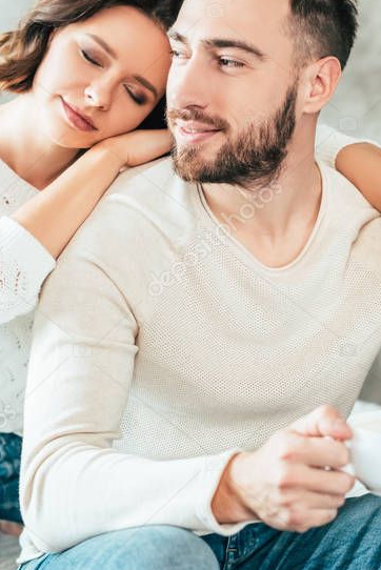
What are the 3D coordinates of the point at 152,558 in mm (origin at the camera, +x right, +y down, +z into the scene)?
(-38, 270, 1033)

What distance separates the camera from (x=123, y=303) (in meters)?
1.34

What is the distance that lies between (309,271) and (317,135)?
341 millimetres

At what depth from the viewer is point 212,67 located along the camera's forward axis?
1.42 metres

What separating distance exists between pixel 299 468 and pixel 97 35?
0.76 metres

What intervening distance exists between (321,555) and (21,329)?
1.81 ft

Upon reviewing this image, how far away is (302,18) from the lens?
1.49 meters

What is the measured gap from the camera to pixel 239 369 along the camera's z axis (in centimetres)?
137

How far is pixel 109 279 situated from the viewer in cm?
134

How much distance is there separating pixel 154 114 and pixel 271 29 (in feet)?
0.82

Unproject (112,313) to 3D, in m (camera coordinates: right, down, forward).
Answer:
(-0.10, 0.04, 1.32)

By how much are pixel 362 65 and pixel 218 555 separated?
1932 mm

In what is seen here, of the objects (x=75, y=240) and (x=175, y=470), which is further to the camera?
(x=75, y=240)

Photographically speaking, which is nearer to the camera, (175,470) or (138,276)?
(175,470)

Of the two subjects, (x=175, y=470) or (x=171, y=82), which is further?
(x=171, y=82)

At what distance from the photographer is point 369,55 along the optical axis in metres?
2.94

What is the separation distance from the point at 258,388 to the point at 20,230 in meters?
0.37

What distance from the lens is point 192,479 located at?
111 centimetres

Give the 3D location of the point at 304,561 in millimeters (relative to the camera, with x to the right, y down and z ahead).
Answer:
(139, 337, 1285)

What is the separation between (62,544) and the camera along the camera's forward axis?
1171mm

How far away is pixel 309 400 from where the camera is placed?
141cm
